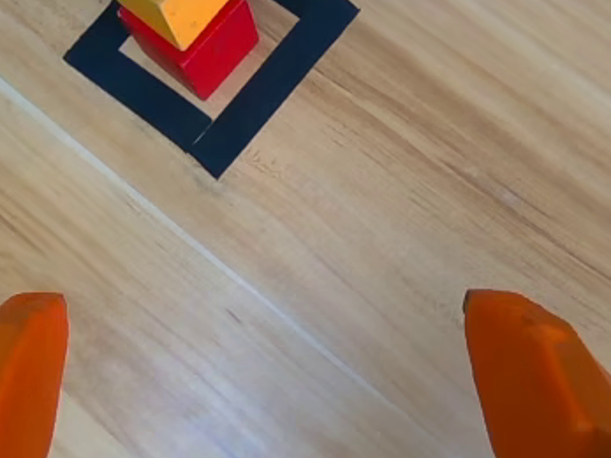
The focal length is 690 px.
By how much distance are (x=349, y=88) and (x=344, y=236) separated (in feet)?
0.223

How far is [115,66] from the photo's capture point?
332 mm

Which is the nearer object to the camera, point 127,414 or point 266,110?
point 127,414

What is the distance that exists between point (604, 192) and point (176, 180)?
0.186 metres

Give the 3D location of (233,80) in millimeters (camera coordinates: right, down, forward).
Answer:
(-34, -69, 326)

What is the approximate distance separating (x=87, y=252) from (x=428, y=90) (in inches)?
6.77

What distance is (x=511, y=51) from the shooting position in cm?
31.9

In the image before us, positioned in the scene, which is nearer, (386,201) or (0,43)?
(386,201)

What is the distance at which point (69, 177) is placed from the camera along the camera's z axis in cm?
32.3

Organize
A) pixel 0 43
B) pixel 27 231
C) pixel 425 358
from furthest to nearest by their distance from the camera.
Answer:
pixel 0 43, pixel 27 231, pixel 425 358

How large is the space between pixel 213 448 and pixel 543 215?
0.173 metres

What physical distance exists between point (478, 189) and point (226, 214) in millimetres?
111

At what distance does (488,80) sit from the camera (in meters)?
0.317

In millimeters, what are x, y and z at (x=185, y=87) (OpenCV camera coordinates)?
(-57, -66, 326)

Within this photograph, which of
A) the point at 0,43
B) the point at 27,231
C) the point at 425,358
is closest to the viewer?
the point at 425,358

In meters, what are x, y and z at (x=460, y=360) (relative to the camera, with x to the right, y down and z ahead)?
(0.065, 0.055, 0.294)

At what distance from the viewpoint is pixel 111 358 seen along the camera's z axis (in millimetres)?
304

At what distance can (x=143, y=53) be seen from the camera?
33.2cm

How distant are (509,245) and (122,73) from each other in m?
0.195

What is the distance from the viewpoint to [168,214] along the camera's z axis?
1.036 ft

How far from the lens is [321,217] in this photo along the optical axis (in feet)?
1.018

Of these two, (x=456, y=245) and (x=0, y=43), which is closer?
(x=456, y=245)

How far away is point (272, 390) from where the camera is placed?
0.973 feet
